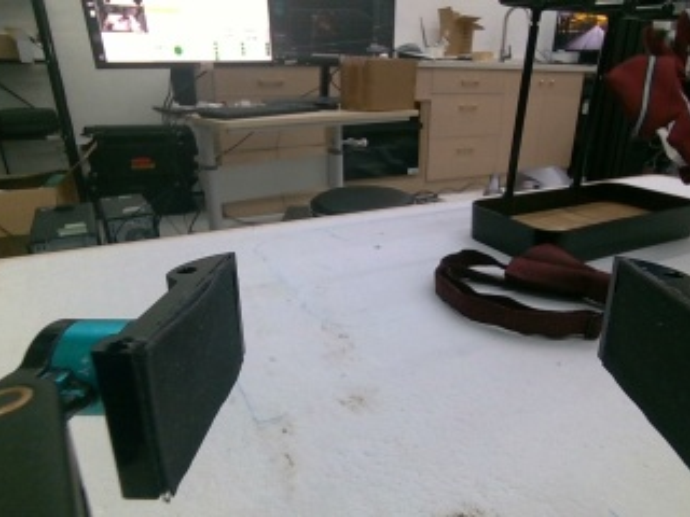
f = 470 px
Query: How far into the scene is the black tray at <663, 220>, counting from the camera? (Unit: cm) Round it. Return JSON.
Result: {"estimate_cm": 39}
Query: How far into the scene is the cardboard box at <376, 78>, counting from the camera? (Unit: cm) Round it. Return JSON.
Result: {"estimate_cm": 161}
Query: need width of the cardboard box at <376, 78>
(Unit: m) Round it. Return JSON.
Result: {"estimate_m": 0.17}
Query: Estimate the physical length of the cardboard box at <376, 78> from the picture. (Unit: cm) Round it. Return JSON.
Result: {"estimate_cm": 26}
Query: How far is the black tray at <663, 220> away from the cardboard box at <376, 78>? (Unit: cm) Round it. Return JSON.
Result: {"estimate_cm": 137}
